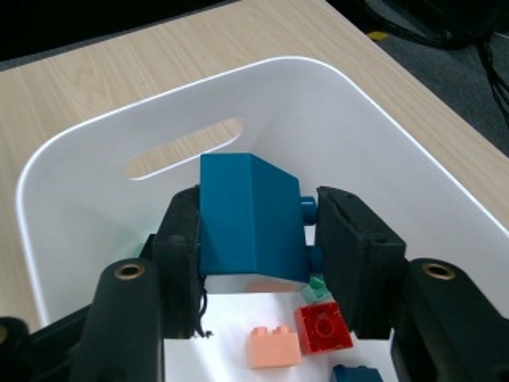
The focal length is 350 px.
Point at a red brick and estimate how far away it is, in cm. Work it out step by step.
Position in the image: (323, 327)
Endpoints: (318, 303), (327, 351)
Size in the image = sqrt((327 - 318)^2 + (351 - 303)^2) = 49 px
Real size: about 3.2 cm
Depth = focal length * real size / size in the image = 350 * 3.2 / 49 = 22.9 cm
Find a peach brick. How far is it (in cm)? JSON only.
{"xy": [274, 347], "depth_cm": 22.5}
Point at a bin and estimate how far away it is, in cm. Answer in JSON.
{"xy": [350, 142], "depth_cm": 21.1}
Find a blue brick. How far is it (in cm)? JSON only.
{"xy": [250, 218], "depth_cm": 8.1}
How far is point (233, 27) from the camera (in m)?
0.450
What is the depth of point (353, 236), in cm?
7.5
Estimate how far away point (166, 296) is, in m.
0.073
